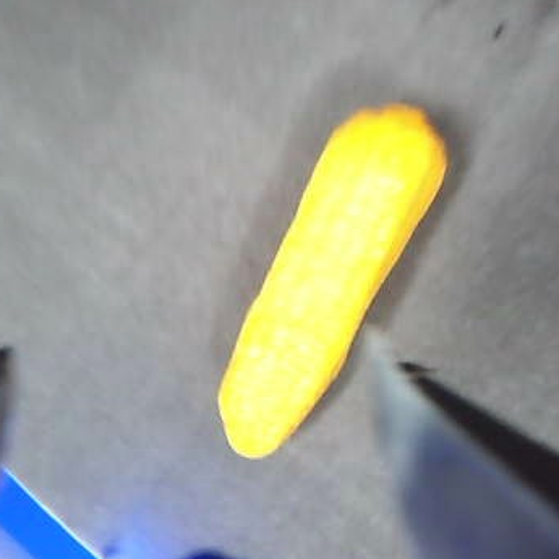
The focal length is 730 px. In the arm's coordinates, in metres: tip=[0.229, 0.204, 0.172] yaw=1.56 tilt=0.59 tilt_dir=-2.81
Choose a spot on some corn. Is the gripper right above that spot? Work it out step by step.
Corn: pixel (376, 175)
Where the gripper would land: (271, 366)
Gap right in the picture ≈ 0.037 m
Gap up in the picture ≈ 0.063 m
Picture right, in the arm's axes = (cos(yaw), sin(yaw)) = (cos(1.56), sin(1.56)) = (0.011, 1.000)
Picture up, in the arm's axes = (-sin(yaw), cos(yaw)) = (-1.000, 0.011)
Move = gap right × picture right + gap up × picture up = 0.037 × (0.011, 1.000) + 0.063 × (-1.000, 0.011) = (-0.063, 0.038) m
Goal = tip + move = (0.229, 0.204) + (-0.063, 0.038) = (0.166, 0.242) m
Distance to move = √((-0.063)² + 0.038²) = 0.074 m
Lined up (within 0.02 m)? 0.074 ≥ 0.02, so no
